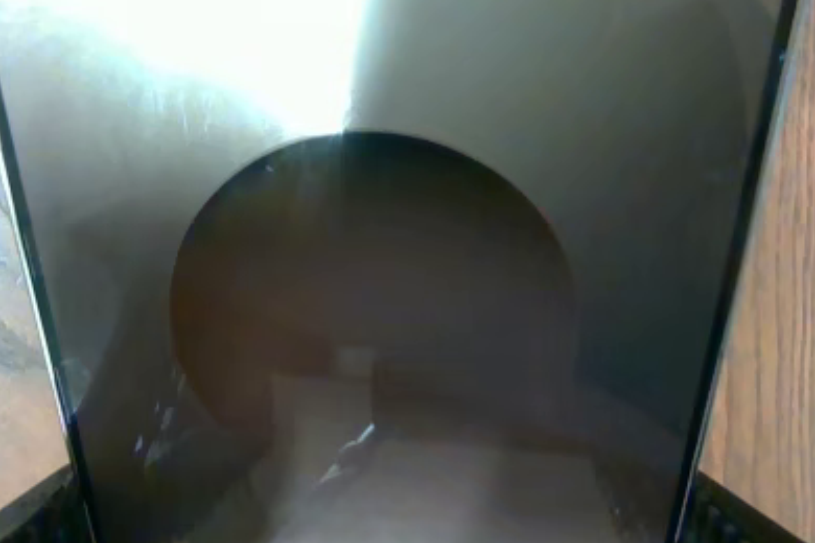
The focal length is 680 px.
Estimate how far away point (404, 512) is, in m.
0.09
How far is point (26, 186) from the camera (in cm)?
7.7
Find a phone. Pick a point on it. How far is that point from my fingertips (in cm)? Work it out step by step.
Where the fingertips would meet: at (393, 506), depth ~ 9.5 cm
Phone: at (383, 107), depth ~ 7.4 cm
Forward = object depth - fingertip depth = 7.4 - 9.5 = -2.1 cm
Right of the fingertips ~ -0.1 cm
Down from the fingertips ~ -5.1 cm
Total distance = sqrt(forward**2 + right**2 + down**2) = sqrt((-2.1)**2 + (-0.1)**2 + (-5.1)**2) = 5.5 cm
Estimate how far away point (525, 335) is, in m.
0.08
